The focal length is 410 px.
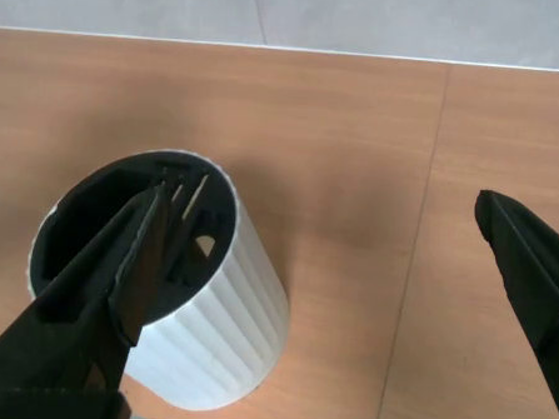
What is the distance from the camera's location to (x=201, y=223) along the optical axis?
29.1cm

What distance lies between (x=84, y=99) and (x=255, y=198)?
0.432 meters

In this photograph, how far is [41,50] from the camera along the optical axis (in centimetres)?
90.3

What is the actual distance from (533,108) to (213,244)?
1.674ft

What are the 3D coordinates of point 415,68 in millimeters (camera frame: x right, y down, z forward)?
(216, -224, 638)

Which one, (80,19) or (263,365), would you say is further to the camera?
(80,19)

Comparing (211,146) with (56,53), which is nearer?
(211,146)

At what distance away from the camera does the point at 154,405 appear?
1.352 ft

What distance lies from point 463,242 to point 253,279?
0.271 meters

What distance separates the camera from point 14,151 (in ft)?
2.308

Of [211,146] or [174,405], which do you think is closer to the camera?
[174,405]

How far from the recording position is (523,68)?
1.917 feet

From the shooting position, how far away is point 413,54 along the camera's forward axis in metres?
0.626

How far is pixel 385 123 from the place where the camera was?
0.591 m

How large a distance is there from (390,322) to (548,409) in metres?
0.154

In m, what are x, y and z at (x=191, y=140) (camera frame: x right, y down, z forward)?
(-0.136, -0.106, 0.639)

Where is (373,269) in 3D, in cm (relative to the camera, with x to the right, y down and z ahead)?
(10.6, 6.8, 45.9)

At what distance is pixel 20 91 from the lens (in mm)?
817

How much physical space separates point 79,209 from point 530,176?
501 millimetres

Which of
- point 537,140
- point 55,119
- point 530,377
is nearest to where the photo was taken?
point 530,377

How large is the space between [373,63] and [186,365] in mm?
557

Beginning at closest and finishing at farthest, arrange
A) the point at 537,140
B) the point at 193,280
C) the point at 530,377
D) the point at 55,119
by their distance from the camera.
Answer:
the point at 193,280, the point at 530,377, the point at 537,140, the point at 55,119

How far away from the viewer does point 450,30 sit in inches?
22.67
